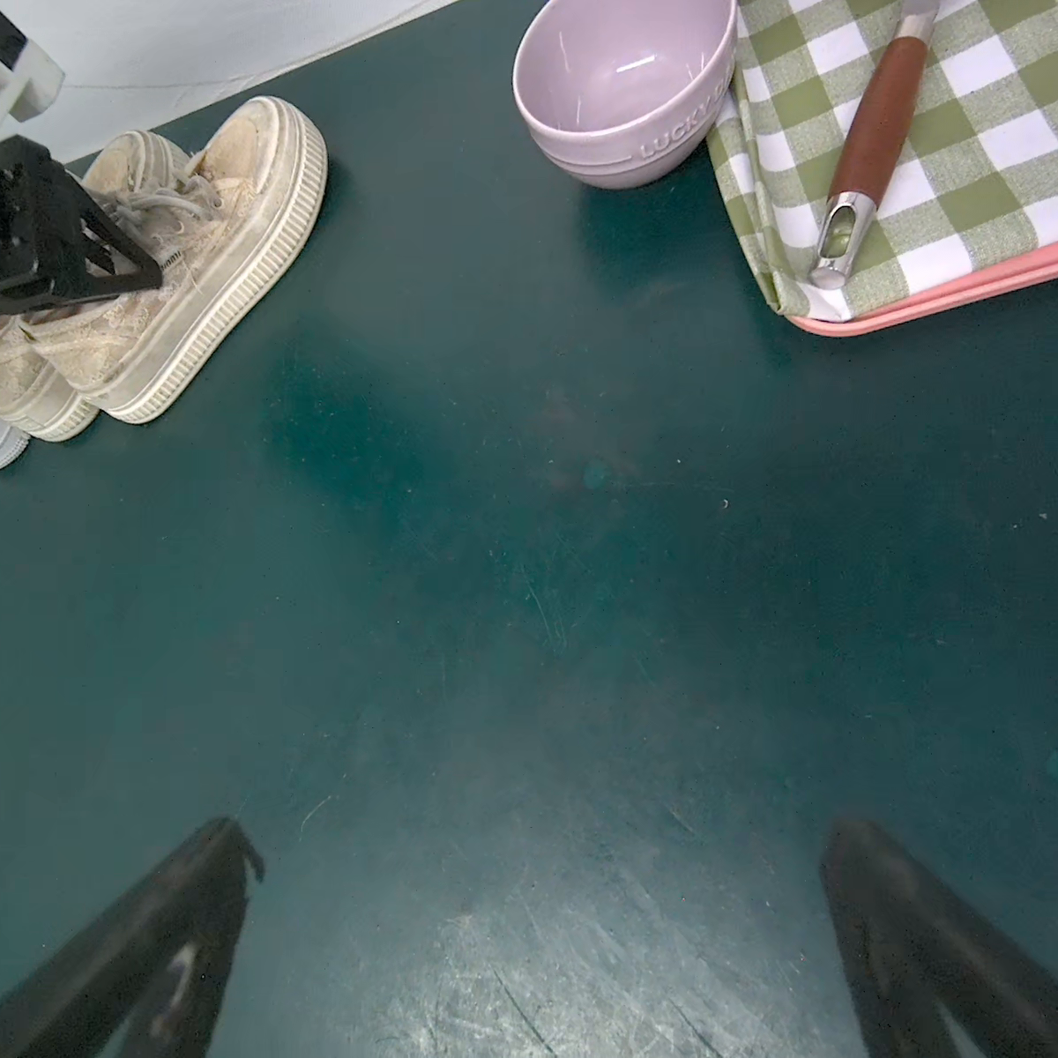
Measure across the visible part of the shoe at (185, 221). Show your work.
Actual span: about 24.3 cm
Edges: (59, 370), (287, 103)
Span in pixels = sqrt((287 - 59)^2 + (370 - 103)^2) = 351 px
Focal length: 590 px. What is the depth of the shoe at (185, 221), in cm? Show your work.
Depth = focal length * actual span / span in pixels = 590 * 24.3 / 351 = 40.8 cm
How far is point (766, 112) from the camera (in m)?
0.321
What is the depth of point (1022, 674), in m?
0.225
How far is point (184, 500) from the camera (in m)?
0.417
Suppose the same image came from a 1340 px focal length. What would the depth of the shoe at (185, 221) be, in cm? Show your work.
Depth = focal length * actual span / span in pixels = 1340 * 24.3 / 351 = 92.8 cm
